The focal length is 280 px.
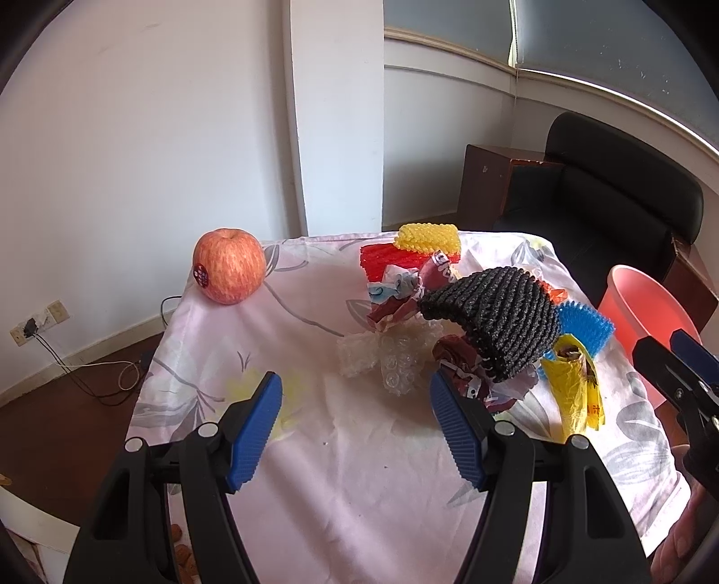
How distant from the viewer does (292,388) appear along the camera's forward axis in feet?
0.676

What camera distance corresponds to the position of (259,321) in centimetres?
25.9

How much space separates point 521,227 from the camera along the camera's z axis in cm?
70.2

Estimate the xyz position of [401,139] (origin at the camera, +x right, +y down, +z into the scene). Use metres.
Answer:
(0.184, -0.694, 1.008)

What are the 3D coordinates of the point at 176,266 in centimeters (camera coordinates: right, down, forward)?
(-61.7, -13.2, 79.1)

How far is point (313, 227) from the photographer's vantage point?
2.769 ft

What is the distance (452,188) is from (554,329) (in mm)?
1352

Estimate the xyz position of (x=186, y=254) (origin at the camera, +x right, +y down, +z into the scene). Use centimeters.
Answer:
(-57.2, -16.7, 79.0)

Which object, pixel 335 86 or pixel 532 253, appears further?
pixel 335 86

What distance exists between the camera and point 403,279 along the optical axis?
0.187 m

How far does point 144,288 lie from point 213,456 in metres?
1.005

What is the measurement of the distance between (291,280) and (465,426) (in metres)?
0.262

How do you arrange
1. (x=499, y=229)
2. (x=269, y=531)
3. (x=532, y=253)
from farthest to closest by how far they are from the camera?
(x=499, y=229), (x=532, y=253), (x=269, y=531)

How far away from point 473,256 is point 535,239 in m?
0.126

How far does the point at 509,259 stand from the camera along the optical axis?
0.330 m

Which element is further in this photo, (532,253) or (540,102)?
(540,102)

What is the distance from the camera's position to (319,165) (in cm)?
71.9

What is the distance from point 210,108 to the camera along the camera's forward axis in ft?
1.797

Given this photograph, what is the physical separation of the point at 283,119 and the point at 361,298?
706mm

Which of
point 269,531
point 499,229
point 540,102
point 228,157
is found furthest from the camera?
point 540,102

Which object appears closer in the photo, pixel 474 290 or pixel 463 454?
pixel 463 454

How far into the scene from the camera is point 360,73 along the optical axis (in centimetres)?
57.3

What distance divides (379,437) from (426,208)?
1.308 m
